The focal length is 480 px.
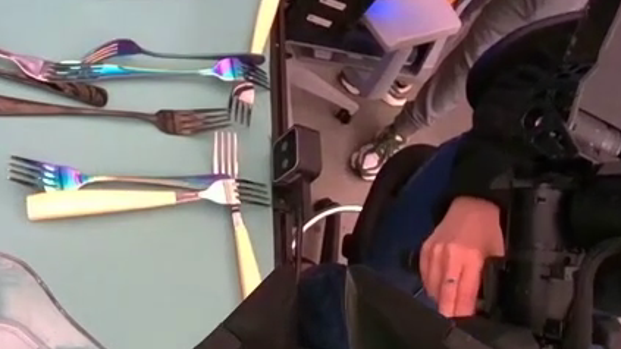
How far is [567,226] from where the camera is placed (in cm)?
27.2

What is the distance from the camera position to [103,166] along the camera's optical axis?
374mm

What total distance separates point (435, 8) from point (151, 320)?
835mm

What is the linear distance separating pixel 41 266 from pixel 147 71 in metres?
0.196

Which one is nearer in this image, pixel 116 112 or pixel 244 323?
pixel 244 323

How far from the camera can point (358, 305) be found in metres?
0.089

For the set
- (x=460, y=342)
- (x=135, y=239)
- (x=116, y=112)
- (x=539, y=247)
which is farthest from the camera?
(x=116, y=112)

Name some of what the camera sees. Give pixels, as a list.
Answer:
- seated person [505, 153]

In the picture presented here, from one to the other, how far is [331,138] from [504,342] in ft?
5.071

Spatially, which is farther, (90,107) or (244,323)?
(90,107)

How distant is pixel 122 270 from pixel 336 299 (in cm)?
18.4

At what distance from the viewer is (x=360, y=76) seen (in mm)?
1192

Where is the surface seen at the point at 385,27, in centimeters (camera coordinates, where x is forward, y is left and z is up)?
(86.2, -13.0, 25.8)

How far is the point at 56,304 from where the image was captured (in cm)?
31.3

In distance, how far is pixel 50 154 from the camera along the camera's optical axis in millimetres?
357

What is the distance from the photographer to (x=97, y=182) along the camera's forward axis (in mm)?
365

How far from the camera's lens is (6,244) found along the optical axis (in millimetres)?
313

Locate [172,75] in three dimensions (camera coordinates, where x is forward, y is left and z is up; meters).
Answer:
(0.446, 0.131, 0.093)
